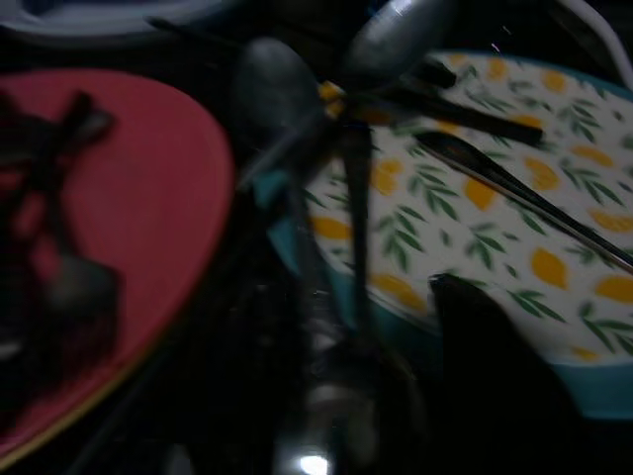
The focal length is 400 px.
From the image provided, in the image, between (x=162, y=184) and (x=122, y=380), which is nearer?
(x=122, y=380)

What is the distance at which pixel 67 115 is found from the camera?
0.683 feet

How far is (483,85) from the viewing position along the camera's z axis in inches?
9.34

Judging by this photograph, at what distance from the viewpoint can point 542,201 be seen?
0.572 ft

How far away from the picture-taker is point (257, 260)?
0.134 meters

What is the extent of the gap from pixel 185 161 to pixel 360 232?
0.091 meters

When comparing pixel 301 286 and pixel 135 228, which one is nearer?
pixel 301 286

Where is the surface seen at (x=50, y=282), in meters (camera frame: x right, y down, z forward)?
(-0.098, 0.017, 0.145)

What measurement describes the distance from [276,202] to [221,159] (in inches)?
1.62

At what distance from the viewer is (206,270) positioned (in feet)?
0.480

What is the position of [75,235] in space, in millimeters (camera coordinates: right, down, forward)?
(-101, -1, 165)

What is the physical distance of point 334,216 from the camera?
0.545 feet

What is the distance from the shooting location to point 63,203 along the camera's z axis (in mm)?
177

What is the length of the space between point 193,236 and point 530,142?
16.8 centimetres

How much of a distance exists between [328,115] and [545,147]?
111 mm

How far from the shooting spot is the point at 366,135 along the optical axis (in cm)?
20.6

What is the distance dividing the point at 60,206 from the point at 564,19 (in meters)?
0.416

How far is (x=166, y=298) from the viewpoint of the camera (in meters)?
0.138

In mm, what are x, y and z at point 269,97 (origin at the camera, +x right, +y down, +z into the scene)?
(-26, -72, 206)

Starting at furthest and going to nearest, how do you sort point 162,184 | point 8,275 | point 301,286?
point 162,184, point 8,275, point 301,286

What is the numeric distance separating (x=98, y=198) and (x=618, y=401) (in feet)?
0.690

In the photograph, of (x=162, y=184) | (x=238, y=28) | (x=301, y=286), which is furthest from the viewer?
(x=238, y=28)

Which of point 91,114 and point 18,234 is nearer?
point 18,234
